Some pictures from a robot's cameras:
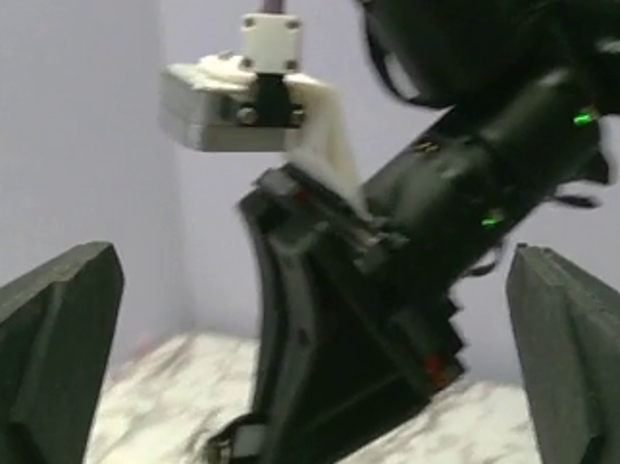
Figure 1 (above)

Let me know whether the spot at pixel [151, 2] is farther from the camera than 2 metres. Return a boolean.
false
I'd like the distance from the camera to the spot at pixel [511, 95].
about 0.289 metres
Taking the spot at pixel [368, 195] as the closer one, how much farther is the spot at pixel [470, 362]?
about 0.615 metres
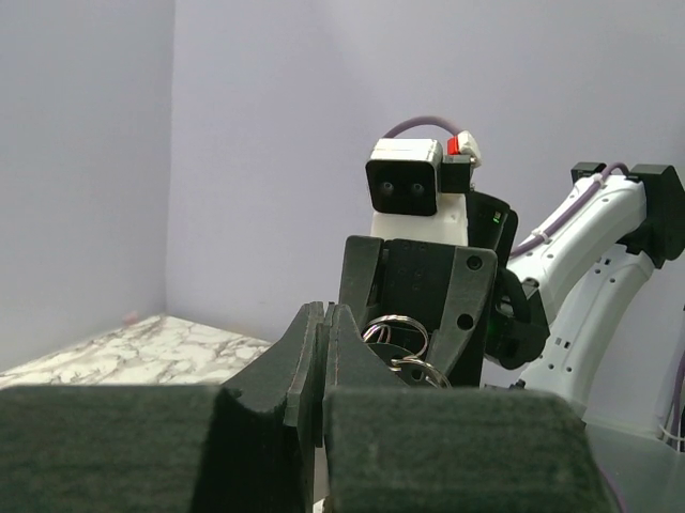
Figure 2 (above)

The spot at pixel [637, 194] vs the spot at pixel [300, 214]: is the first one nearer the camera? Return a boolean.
true
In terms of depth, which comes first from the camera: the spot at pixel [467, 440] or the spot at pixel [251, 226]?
the spot at pixel [467, 440]
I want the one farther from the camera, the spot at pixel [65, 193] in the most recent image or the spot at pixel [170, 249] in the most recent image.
the spot at pixel [170, 249] in the most recent image
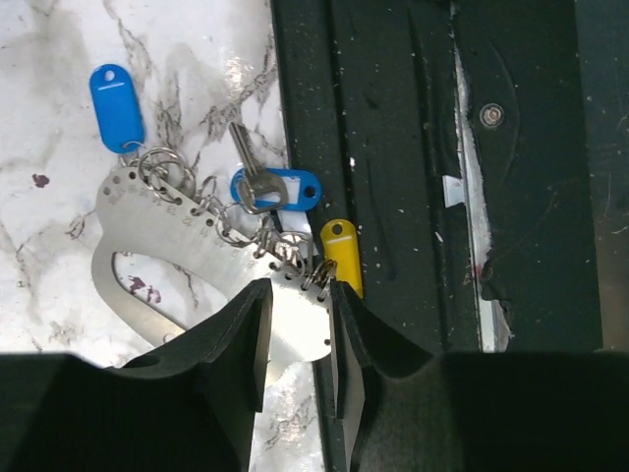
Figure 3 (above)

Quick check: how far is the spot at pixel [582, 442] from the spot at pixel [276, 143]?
about 0.194 metres
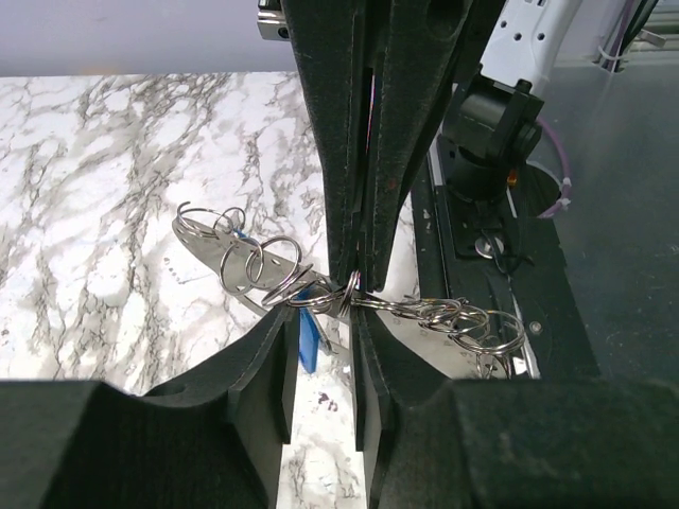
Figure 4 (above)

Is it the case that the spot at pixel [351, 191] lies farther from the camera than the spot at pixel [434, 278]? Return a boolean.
false
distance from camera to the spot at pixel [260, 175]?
about 0.528 metres
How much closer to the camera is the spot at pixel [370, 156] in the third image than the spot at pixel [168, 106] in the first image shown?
0.061 metres
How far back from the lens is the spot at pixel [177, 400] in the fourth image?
about 0.064 metres
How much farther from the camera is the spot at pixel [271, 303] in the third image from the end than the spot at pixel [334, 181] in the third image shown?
0.708 metres
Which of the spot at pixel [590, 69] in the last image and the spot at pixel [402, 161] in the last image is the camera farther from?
the spot at pixel [590, 69] in the last image
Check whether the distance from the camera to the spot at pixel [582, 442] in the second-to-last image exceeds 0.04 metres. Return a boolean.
false
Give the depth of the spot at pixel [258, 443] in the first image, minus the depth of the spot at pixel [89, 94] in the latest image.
-0.334 metres
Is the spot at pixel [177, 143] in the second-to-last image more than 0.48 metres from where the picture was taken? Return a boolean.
false
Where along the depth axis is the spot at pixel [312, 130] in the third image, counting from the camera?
about 0.207 metres
